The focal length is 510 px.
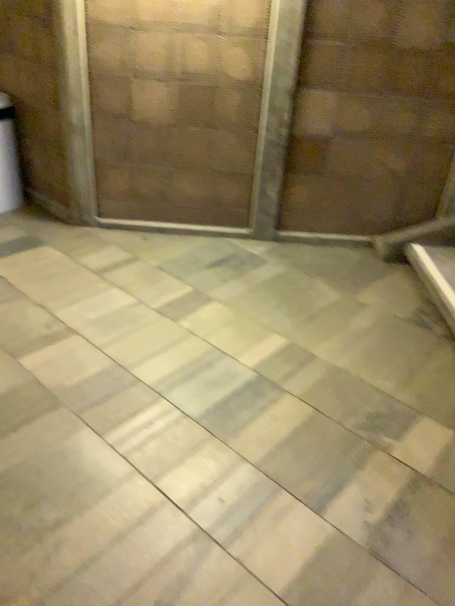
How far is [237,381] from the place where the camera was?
2174 millimetres

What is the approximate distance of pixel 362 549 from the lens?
1550 mm

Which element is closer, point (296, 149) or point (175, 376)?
point (175, 376)

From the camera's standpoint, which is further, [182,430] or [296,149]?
[296,149]

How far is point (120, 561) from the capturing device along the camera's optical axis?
1456 millimetres

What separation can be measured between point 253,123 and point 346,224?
2.97 ft

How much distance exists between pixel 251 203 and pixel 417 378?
157cm

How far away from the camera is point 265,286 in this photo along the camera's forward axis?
2887 millimetres

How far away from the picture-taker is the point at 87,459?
1.76 meters

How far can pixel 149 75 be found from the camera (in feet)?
9.56

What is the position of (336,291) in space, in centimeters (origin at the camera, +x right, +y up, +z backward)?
(63, 3, -290)

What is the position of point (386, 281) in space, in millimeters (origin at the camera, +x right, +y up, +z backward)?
(958, 89, -3043)

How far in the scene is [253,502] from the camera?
1666mm

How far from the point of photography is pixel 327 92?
9.64ft

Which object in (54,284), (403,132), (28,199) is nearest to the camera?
(54,284)

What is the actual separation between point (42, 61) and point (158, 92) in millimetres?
777

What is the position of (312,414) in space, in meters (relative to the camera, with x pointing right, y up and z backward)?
(0.35, -0.47, -2.04)

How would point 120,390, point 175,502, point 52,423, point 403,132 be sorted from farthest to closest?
1. point 403,132
2. point 120,390
3. point 52,423
4. point 175,502

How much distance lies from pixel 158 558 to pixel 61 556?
0.28 metres

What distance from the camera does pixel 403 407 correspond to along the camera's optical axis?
83.2 inches

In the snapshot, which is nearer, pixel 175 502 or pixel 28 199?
pixel 175 502

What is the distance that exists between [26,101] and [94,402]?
7.56 ft

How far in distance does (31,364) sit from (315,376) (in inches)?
48.3
